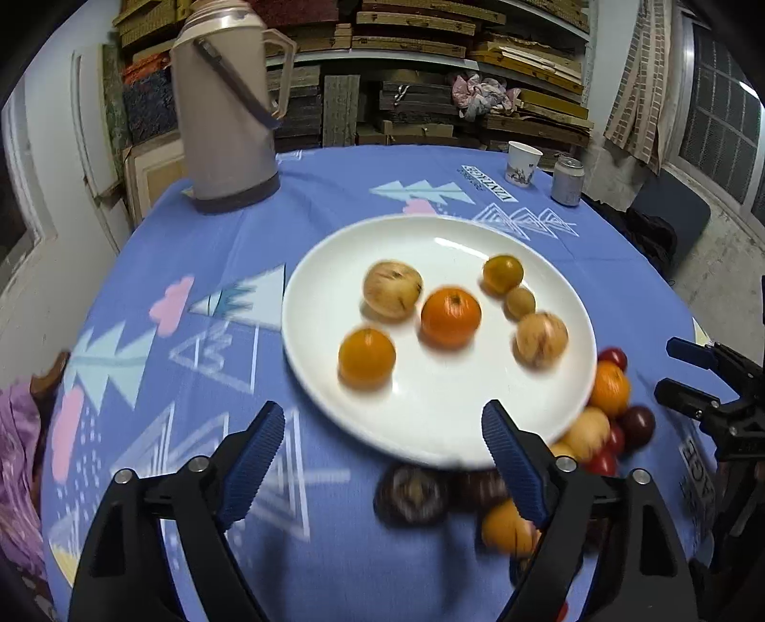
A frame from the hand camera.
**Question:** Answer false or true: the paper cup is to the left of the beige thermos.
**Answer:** false

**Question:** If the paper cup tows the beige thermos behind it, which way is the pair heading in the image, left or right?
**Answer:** right

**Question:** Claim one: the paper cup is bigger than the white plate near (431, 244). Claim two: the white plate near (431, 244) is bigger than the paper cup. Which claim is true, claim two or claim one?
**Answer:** claim two

